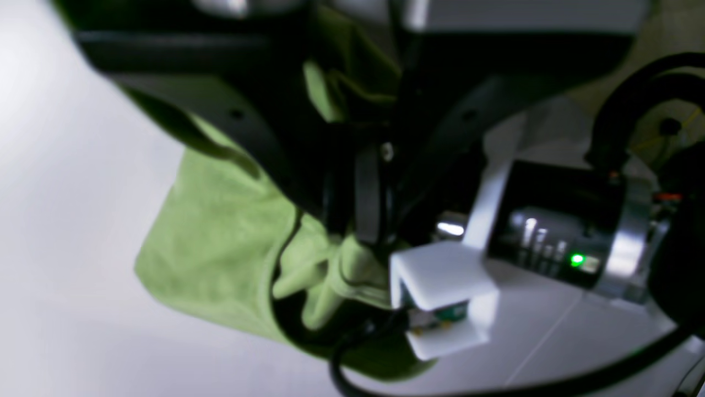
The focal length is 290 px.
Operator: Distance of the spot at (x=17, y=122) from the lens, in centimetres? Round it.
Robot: 19 cm
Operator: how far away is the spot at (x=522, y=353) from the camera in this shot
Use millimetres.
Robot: 342 mm
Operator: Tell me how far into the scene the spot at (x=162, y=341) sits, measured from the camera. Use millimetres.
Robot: 256 mm
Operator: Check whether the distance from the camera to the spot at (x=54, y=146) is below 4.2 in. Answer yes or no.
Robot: no
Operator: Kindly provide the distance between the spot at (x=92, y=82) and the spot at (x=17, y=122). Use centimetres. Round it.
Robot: 6 cm
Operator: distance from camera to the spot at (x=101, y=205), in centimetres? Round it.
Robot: 21 cm
